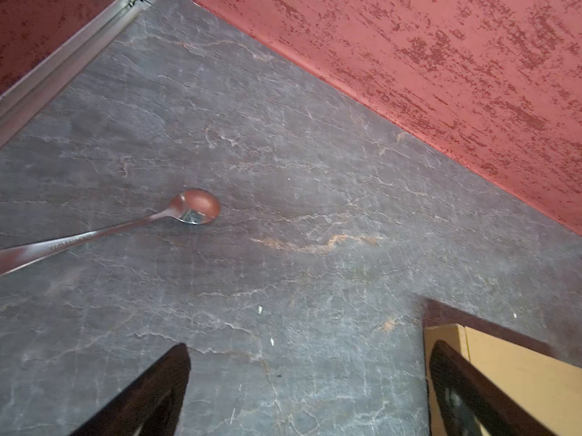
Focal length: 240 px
Q: Work out how far pixel (307, 73) is from the camera's viewpoint. No need to be exact. Tell me briefly.
A: About 16 inches from the camera.
Q: pixel (242, 389) vs pixel (241, 273), which is further away
Answer in a sentence.
A: It would be pixel (241, 273).
Q: How far apart, point to point, are pixel (241, 273) and pixel (464, 356)? No need to be exact. Tell me briefly.
A: Best guess: 10 inches.
Q: Pixel (242, 389) and pixel (295, 100): distance? No need to be exact. Tell me briefly.
A: About 14 inches, straight-line.
